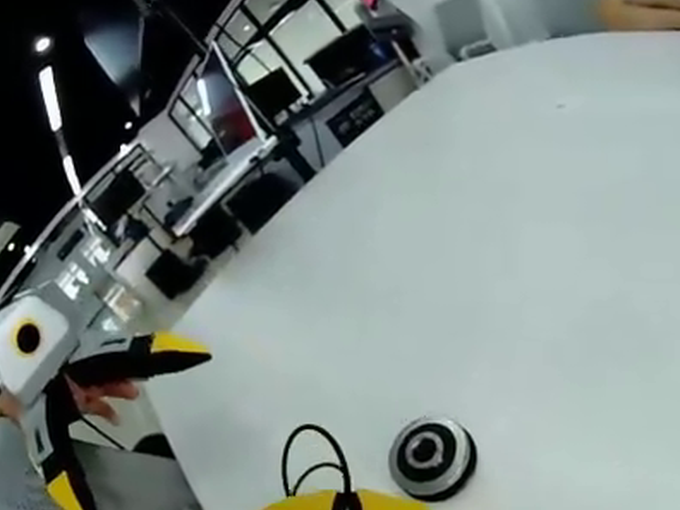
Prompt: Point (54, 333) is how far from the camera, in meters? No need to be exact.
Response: It's roughly 0.21 meters from the lens.

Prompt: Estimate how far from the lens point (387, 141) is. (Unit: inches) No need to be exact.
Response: Around 26 inches.

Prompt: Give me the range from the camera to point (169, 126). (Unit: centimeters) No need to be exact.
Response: The camera is 459 centimeters from point (169, 126).

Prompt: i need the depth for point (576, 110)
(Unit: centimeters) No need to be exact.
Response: 38 centimeters from the camera.

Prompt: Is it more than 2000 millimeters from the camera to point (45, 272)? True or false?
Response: True.

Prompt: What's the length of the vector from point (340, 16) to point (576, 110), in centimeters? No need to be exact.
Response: 334 centimeters or so.

